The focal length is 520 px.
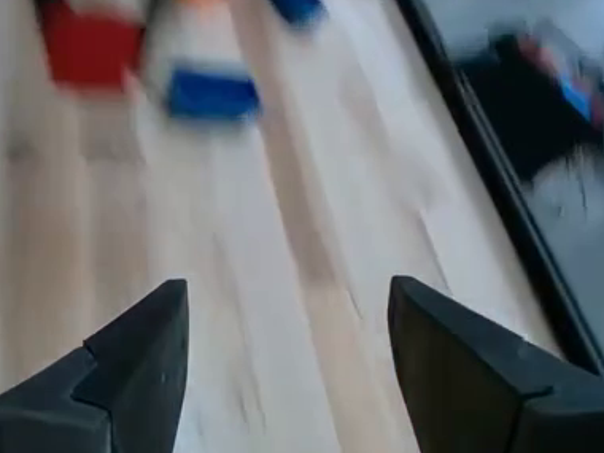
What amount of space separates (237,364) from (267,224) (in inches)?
3.93

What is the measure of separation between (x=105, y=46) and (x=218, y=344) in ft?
0.559

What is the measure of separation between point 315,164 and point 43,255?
0.214 metres

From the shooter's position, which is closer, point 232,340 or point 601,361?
point 232,340

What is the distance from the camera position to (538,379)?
6.9cm

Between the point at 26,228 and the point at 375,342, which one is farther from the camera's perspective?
the point at 375,342

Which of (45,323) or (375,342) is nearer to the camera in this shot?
(45,323)

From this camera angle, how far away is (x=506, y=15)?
314.5cm

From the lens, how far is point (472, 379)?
75 mm

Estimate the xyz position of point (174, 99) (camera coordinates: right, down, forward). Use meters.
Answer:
(-0.087, -0.086, 0.339)

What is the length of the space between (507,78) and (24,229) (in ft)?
7.000

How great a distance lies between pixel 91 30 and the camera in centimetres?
18.1

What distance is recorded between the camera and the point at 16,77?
30.3cm

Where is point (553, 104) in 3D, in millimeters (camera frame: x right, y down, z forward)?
(925, -458, 2050)

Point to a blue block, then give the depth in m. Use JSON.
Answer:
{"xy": [215, 92], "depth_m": 0.352}

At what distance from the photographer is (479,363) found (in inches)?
2.89

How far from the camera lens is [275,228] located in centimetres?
35.0

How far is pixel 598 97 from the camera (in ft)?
7.173

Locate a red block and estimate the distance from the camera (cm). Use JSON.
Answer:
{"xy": [92, 48], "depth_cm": 18.3}
